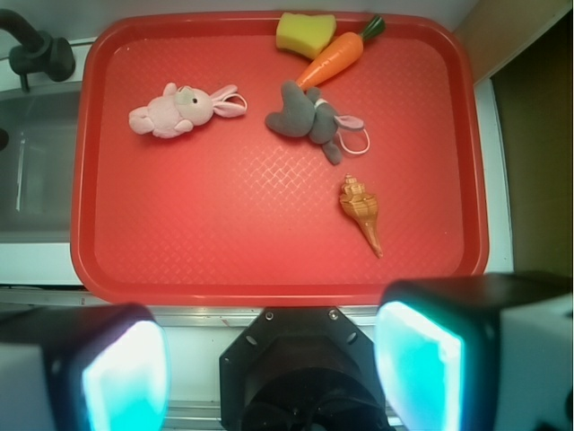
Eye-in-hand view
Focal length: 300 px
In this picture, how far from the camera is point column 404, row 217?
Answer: 30 cm
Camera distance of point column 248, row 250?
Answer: 29 cm
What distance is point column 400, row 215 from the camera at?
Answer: 30 cm
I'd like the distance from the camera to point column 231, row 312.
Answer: 29 cm
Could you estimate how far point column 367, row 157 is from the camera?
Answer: 30 cm
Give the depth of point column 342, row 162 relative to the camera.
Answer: 30 cm
